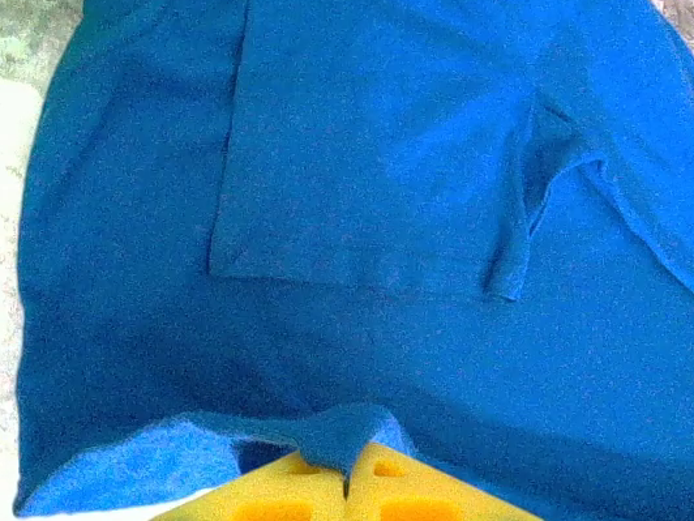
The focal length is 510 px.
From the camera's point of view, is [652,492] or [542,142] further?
[652,492]

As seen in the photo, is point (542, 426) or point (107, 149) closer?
point (107, 149)

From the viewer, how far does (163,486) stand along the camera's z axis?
195 mm

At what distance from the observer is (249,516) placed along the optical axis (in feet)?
0.227

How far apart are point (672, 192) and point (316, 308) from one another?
243 mm

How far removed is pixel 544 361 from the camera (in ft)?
0.993

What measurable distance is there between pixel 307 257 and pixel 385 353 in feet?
0.211

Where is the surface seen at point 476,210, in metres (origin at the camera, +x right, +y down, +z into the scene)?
(0.067, -0.025, 0.267)

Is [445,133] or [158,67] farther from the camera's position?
[445,133]

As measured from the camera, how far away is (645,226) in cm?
31.5

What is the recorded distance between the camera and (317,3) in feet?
0.757

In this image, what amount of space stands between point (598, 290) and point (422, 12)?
0.192 m

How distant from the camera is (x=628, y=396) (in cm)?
33.6

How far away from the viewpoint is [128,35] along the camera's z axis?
0.198 metres

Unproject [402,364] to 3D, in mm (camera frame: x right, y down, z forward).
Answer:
(28, 54, 262)

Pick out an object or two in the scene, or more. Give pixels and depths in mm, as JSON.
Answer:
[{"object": "royal-blue cloth t-shirt", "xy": [410, 163], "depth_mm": 254}]

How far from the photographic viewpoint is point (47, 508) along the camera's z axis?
0.595 feet

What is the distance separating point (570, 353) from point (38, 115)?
0.302 m
